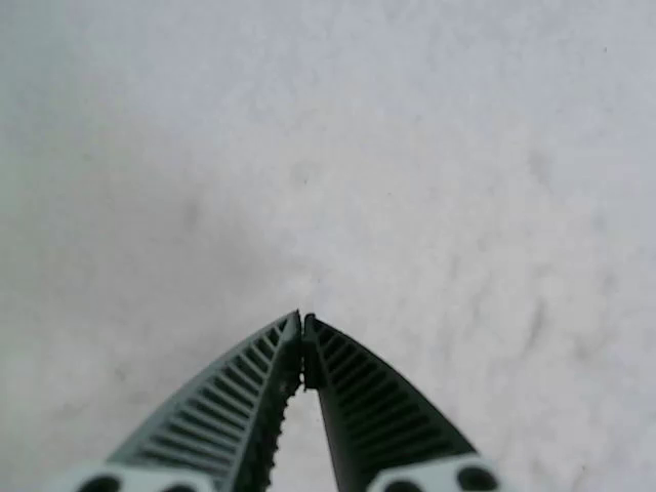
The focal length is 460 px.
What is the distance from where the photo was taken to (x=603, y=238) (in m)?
0.158

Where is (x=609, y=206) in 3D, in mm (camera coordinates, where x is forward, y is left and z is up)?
(158, -96, 13)

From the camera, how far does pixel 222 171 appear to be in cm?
15.1

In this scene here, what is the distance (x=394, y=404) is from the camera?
0.310ft

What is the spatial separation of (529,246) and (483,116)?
0.046 metres

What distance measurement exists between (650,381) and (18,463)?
0.706 ft

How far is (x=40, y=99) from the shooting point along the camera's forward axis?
0.485ft

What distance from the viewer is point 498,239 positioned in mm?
156

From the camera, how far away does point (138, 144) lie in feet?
0.491

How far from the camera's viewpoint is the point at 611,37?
157 mm

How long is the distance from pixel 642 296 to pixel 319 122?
0.125 m

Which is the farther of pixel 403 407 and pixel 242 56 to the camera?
pixel 242 56

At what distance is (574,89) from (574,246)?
0.173 feet

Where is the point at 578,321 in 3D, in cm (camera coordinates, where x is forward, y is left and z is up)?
(15.8, -8.5, -2.6)

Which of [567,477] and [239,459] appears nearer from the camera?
[239,459]

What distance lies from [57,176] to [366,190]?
10.0 cm

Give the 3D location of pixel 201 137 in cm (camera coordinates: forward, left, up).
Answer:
(15.0, 4.1, 3.5)

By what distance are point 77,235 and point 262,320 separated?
66 mm

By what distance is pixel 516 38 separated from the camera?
0.509 feet

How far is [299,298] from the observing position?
15.3 centimetres

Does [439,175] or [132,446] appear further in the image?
[439,175]
